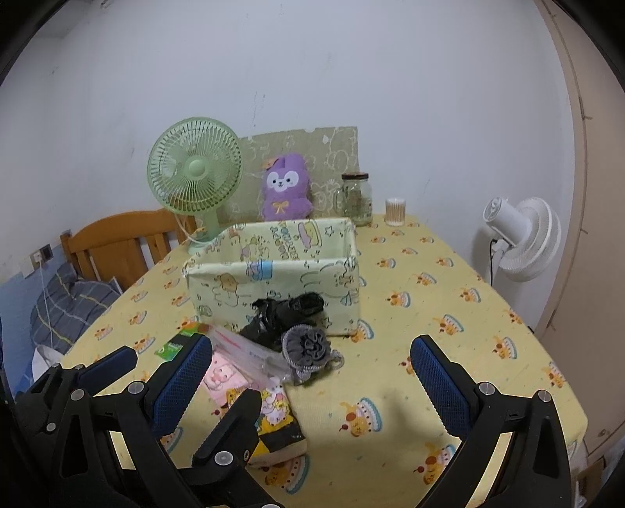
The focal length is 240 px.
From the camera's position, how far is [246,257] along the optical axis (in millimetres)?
393

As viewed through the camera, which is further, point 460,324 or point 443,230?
point 443,230

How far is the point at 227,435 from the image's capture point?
7.4cm

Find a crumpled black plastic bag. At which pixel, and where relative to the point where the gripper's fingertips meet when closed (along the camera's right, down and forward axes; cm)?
[285,313], offset (-2.3, 0.4, 8.1)

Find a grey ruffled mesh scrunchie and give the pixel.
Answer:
(307, 350)

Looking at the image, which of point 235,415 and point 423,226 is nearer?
point 235,415

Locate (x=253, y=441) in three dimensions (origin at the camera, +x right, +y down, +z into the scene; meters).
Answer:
(-0.024, 0.074, 0.081)

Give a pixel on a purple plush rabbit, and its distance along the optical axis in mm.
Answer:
[287,188], 608 mm

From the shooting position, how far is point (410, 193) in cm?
68.3

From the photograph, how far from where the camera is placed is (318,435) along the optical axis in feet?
0.528

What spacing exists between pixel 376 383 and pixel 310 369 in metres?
0.068

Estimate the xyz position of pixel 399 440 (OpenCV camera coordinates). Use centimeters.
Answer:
(7.1, 13.7, 14.6)

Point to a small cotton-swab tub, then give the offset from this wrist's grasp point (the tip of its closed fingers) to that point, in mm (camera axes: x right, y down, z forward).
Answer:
[395, 211], offset (224, -184, 467)

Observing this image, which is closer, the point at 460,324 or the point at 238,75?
the point at 460,324

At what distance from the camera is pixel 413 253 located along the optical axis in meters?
0.446

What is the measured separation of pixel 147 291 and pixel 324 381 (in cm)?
39.2

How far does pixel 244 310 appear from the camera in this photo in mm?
261

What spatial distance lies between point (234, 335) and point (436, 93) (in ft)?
2.722

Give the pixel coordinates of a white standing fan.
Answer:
(524, 238)

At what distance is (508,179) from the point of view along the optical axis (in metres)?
0.615

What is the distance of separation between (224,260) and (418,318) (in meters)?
0.279

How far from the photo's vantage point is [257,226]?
0.368 metres

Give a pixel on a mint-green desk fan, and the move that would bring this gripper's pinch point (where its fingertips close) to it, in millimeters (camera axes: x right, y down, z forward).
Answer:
[195,172], offset (-230, -226, 285)
